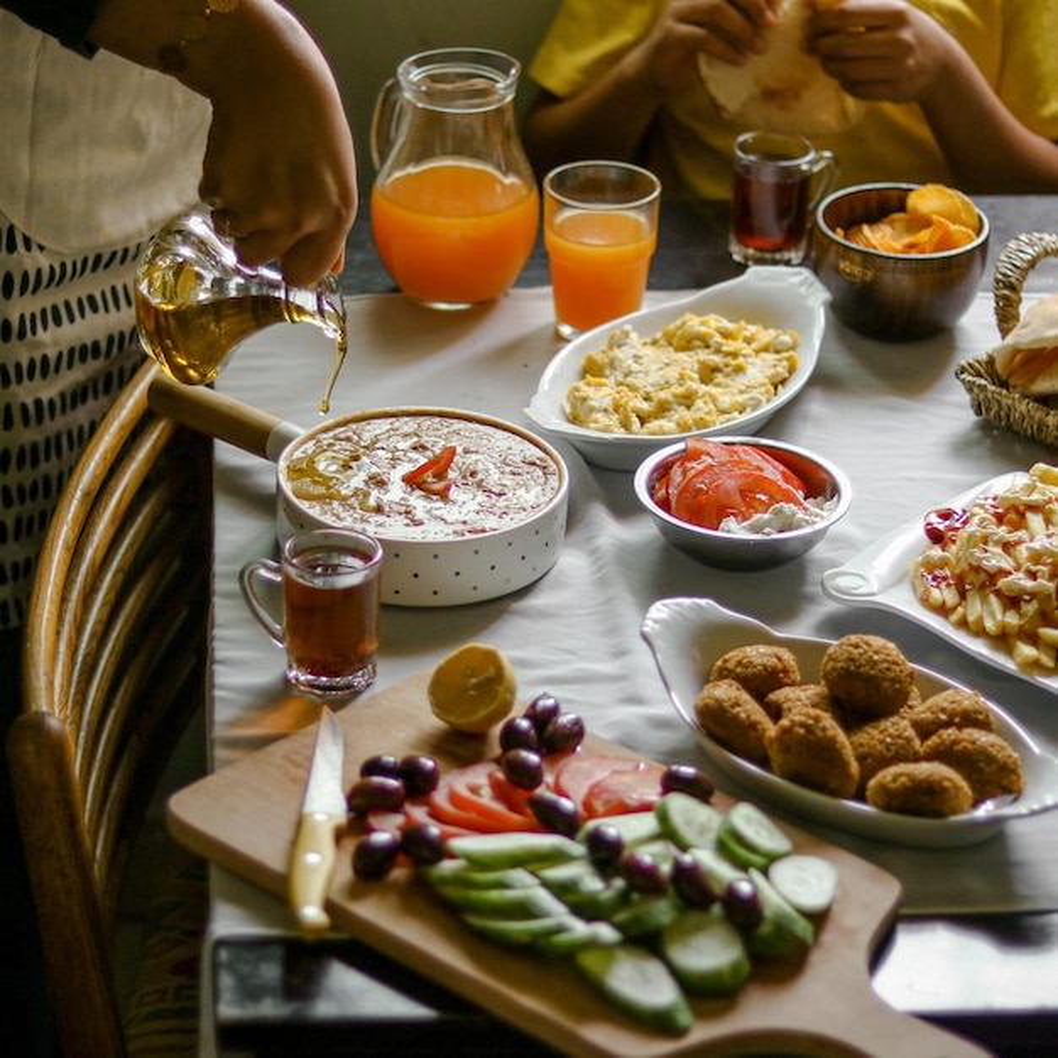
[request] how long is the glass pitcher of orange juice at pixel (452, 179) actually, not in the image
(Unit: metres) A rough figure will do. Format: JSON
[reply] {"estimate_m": 0.2}
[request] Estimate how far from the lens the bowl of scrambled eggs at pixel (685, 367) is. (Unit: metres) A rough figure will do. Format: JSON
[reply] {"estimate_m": 1.7}
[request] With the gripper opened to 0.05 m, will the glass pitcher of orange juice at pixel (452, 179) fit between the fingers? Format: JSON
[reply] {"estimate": false}
